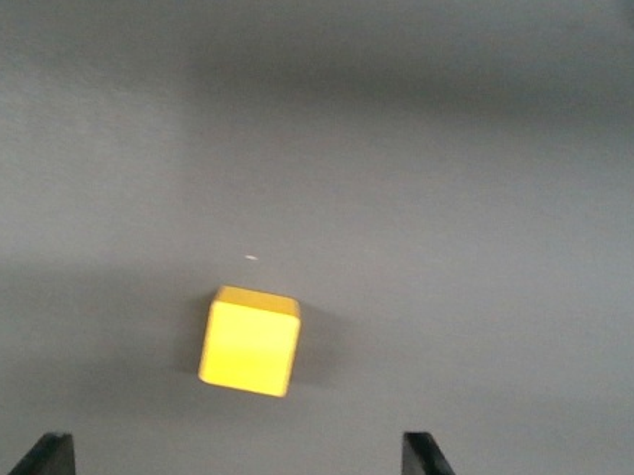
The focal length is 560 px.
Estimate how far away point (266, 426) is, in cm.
38.5
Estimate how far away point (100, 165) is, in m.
0.363
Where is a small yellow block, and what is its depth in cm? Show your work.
Location: (252, 332)
Endpoints: (207, 332), (295, 349)
Size in the image = sqrt((295 - 207)**2 + (349 - 332)**2) = 90 px
True size ~ 5.2 cm
Distance from the camera = focal length * true size / size in the image = 560 * 5.2 / 90 = 32.4 cm
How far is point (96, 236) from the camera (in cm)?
36.9
